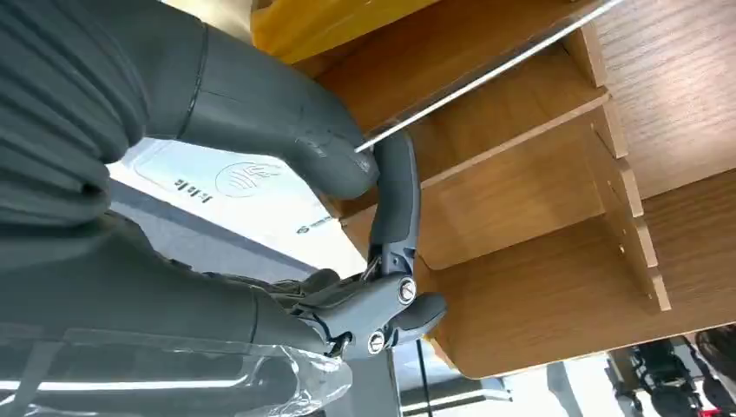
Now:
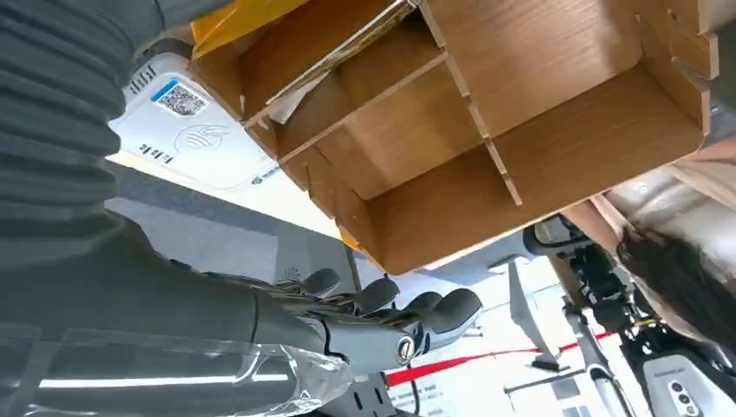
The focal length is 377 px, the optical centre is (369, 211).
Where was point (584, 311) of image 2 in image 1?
[638, 394]
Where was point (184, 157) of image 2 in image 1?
[224, 197]
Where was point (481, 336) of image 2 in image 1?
[510, 401]
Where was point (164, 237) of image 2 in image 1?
[199, 260]
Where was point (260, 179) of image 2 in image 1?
[307, 228]
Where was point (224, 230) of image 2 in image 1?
[257, 259]
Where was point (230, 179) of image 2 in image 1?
[273, 226]
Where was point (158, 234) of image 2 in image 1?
[193, 257]
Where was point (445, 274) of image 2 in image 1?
hidden
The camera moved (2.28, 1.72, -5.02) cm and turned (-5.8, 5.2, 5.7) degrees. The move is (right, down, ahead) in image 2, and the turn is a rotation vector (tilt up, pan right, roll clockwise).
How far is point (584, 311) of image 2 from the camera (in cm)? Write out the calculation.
Same point in image 1: (638, 394)
Lens distortion: small
Corrected for the turn = (638, 394) rotated by (5.8, -5.2, -5.7) degrees = (594, 317)
Shift in x = 594 - 584 = 10 px
Pixels from centre = 594 - 369 = 225 px
Depth = (focal length · move right - pixels from centre · move ahead) / shift = (377 · 2.28 - 225 · (-5.02)) / 10 = (859.56 - (-1129.5)) / 10 = 1989.06 / 10 = 198.9 cm
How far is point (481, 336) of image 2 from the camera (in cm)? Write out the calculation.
Same point in image 1: (510, 401)
Lens distortion: small
Corrected for the turn = (510, 401) rotated by (5.8, -5.2, -5.7) degrees = (482, 339)
Shift in y = 339 - 336 = 3 px, too small to triangulate
Estimated depth ≈ 545.0 cm
